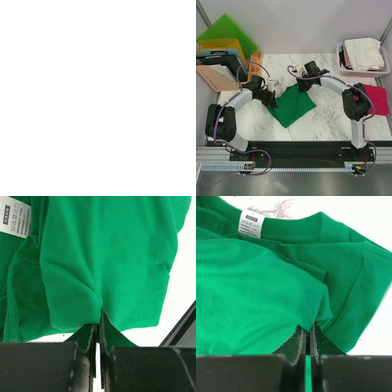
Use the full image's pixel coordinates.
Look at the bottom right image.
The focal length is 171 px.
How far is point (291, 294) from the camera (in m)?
0.150
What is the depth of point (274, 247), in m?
0.196
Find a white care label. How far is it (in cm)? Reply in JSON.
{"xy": [250, 223], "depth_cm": 19.7}
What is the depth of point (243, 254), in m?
0.161
